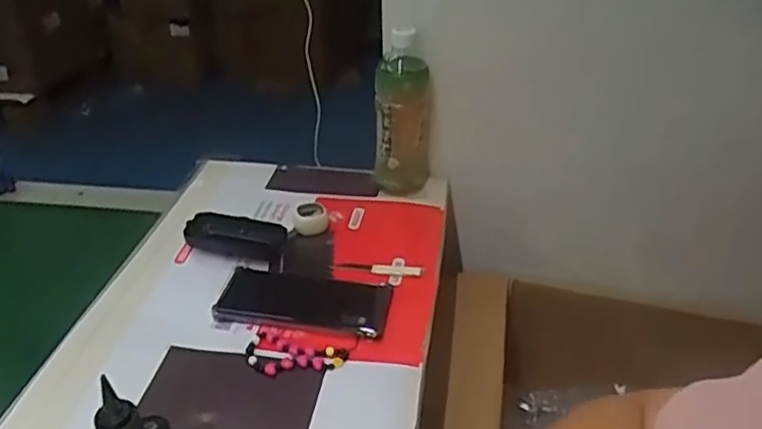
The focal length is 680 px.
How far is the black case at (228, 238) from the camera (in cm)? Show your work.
Opposite edges: (184, 228), (284, 244)
True size parallel to the image plane ~ 11.2 cm
Apparent size = sqrt((284 - 184)**2 + (244 - 228)**2) = 101 px
Distance from the camera = focal length * true size / apparent size = 680 * 11.2 / 101 = 75.4 cm
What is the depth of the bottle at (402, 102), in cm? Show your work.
Opposite edges: (402, 29), (402, 195)
True size parallel to the image plane ~ 19.9 cm
Apparent size = 195 - 29 = 166 px
Distance from the camera = focal length * true size / apparent size = 680 * 19.9 / 166 = 81.5 cm
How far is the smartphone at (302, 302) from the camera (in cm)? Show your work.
Opposite edges: (220, 294), (388, 312)
True size parallel to the image plane ~ 16.7 cm
Apparent size = sqrt((388 - 220)**2 + (312 - 294)**2) = 169 px
Distance from the camera = focal length * true size / apparent size = 680 * 16.7 / 169 = 67.2 cm
